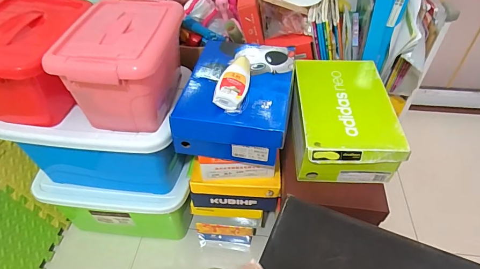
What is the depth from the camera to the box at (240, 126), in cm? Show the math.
Opposite edges: (239, 44), (224, 159)
Real size parallel to the image plane ≈ 24.5 cm
Size in the image = √((239 − 224)² + (159 − 44)²) = 116 px
Focal length ≈ 320 px
Distance from the camera = focal length × real size ÷ size in the image = 320 × 24.5 ÷ 116 = 67.6 cm
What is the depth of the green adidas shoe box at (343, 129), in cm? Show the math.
Opposite edges: (349, 60), (349, 182)
Real size parallel to the image plane ≈ 27.1 cm
Size in the image = 182 − 60 = 122 px
Distance from the camera = focal length × real size ÷ size in the image = 320 × 27.1 ÷ 122 = 71.1 cm
